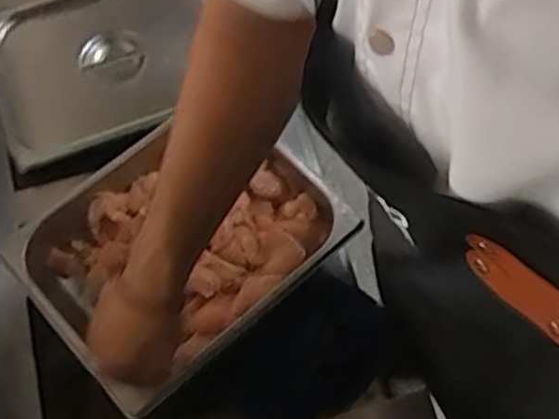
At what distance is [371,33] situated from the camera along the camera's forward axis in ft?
0.930

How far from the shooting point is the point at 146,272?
0.546 meters

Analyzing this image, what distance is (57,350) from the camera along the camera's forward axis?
763mm

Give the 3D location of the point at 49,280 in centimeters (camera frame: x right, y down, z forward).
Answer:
(-26.1, 8.6, 78.4)

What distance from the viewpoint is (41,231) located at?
0.770 meters

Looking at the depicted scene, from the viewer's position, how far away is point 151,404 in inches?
25.42

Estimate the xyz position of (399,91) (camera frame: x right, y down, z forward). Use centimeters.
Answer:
(5.4, -5.1, 29.1)

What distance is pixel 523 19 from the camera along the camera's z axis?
0.199 meters

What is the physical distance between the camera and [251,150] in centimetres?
55.8

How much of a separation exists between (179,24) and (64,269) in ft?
1.222

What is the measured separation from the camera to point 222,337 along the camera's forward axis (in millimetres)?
671

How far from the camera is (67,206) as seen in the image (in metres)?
0.784

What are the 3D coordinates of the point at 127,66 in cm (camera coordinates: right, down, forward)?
(-19.6, -18.3, 94.0)

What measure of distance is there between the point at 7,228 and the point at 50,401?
0.296 m
